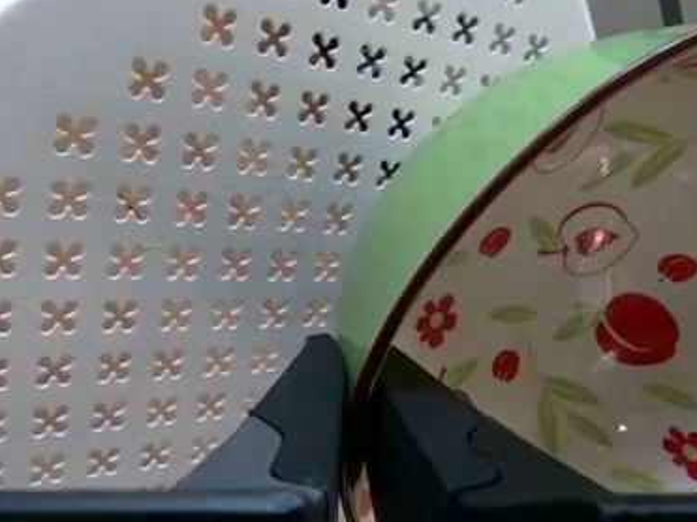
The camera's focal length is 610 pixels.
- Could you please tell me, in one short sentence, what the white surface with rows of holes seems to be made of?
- It seems to be made of plastic.
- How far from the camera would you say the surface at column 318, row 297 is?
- 5.4 inches
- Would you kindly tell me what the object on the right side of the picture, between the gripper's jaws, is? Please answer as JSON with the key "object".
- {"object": "bowl"}
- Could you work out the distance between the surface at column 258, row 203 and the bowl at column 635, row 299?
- 3.9 inches
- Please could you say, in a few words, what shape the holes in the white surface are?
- Four-petalled flowers, like rounded X shapes
